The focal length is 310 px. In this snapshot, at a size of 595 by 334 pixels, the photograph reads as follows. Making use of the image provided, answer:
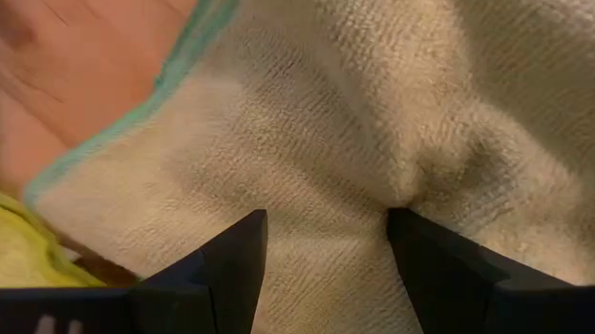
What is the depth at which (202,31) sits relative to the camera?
4.21 inches

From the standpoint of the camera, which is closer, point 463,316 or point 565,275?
point 463,316

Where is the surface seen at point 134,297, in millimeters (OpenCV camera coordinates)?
(-19, 15, 36)

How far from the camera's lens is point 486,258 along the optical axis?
0.067 metres

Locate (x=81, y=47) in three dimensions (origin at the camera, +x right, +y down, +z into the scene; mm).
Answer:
(-84, -47, 121)

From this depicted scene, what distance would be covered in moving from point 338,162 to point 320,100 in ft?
0.064

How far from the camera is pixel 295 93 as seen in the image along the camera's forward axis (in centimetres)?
9.5

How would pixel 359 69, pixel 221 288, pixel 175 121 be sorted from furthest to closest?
1. pixel 175 121
2. pixel 359 69
3. pixel 221 288

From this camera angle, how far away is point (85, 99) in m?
0.124

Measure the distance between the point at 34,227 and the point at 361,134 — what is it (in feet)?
0.452

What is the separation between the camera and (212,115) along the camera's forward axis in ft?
0.345

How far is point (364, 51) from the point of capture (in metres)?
0.082

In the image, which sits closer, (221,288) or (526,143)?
(221,288)

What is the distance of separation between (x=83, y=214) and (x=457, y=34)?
0.460 feet

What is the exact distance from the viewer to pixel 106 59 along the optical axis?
0.391 ft

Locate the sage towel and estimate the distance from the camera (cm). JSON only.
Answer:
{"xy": [308, 120], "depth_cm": 9.5}

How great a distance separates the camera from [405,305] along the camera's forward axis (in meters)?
0.096

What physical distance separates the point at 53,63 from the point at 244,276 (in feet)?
0.393
